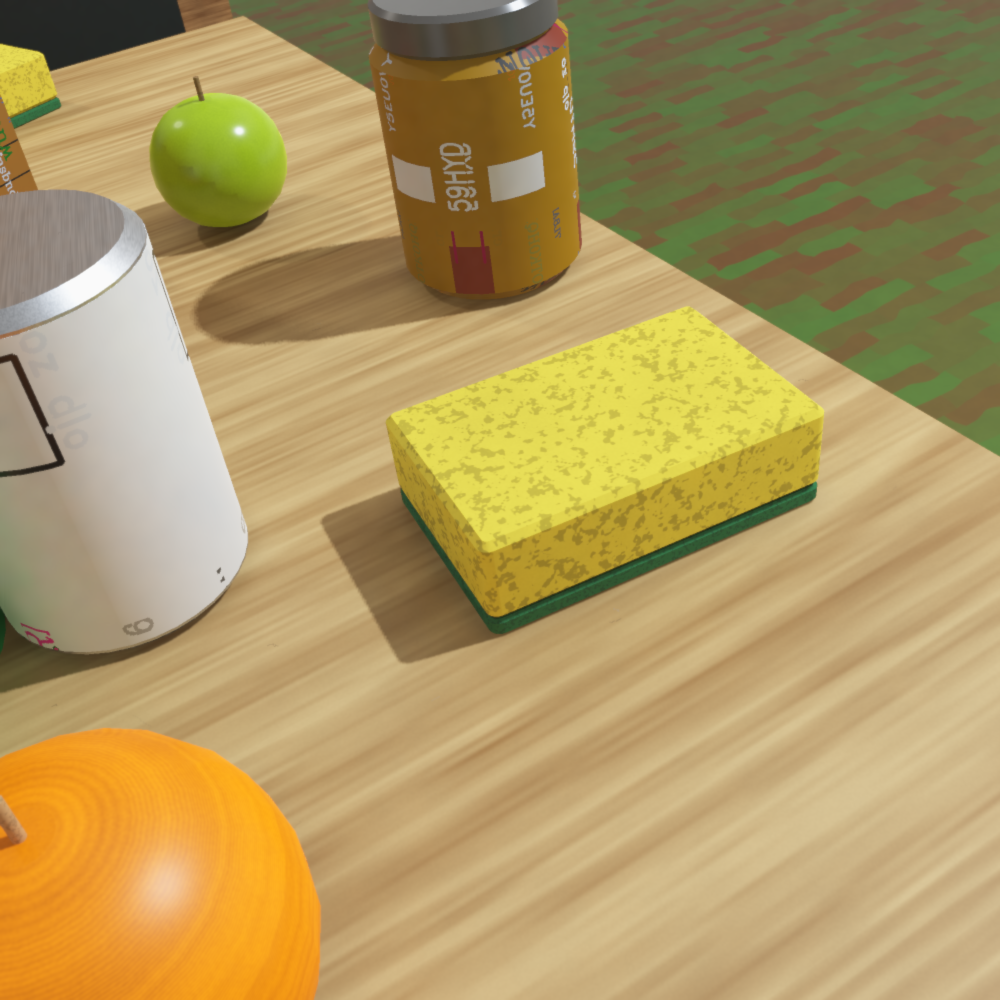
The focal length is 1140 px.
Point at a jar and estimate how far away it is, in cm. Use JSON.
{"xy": [478, 141], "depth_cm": 40.2}
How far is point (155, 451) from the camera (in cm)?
29.3
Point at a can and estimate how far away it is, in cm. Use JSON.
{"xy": [102, 436], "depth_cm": 27.9}
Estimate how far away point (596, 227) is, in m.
0.49
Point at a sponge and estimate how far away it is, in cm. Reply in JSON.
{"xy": [602, 463], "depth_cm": 31.1}
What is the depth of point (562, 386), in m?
0.34
